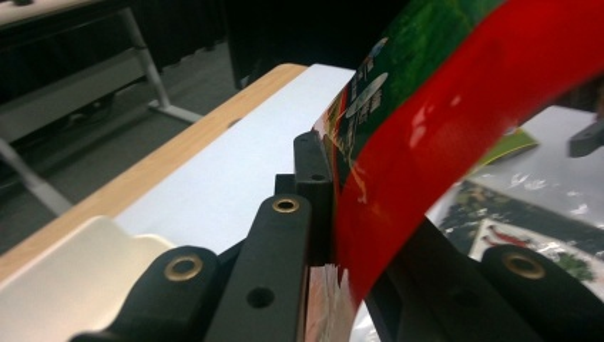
The depth of the red packet seen at 440,107 is 2.1 in.
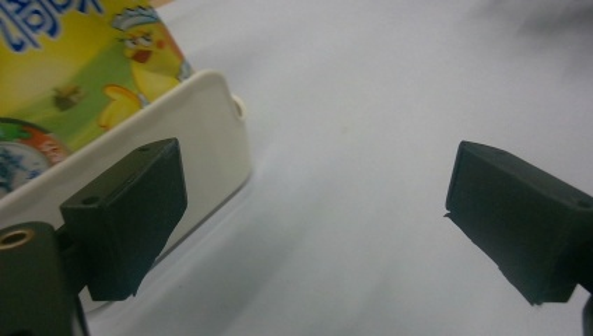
The depth of the yellow pouch seen at 76,63 is 4.5 in.
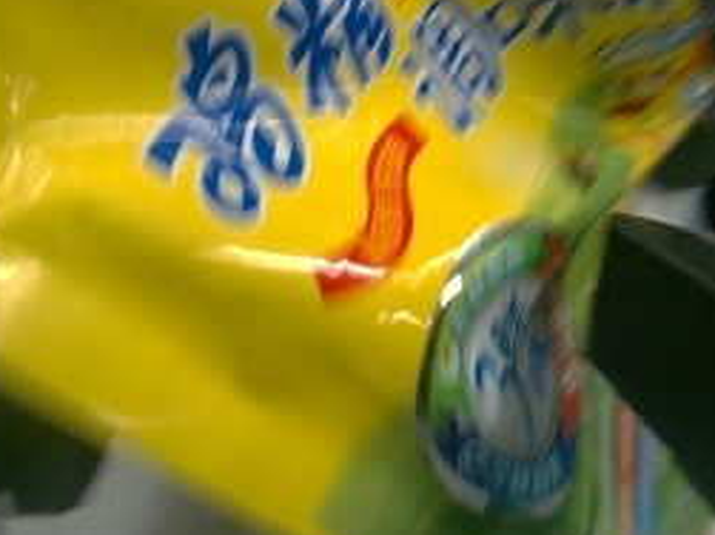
The depth of point 66,451 is 2.8 in.
